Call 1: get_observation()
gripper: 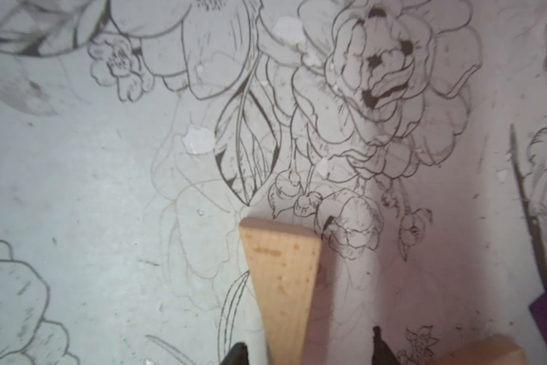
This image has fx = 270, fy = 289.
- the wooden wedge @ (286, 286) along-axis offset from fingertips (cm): 0.5
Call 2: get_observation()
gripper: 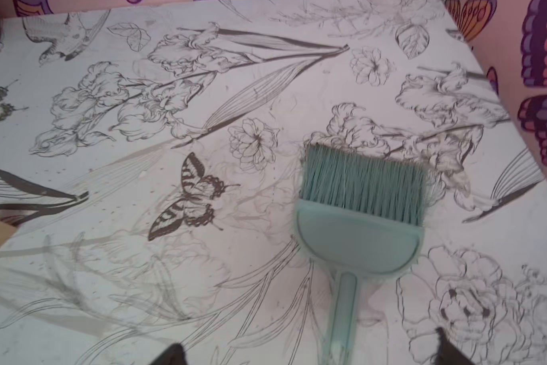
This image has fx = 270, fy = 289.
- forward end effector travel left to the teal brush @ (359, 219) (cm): 15.6
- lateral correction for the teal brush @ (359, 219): right
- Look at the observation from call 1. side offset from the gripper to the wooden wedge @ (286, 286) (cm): left 0.8
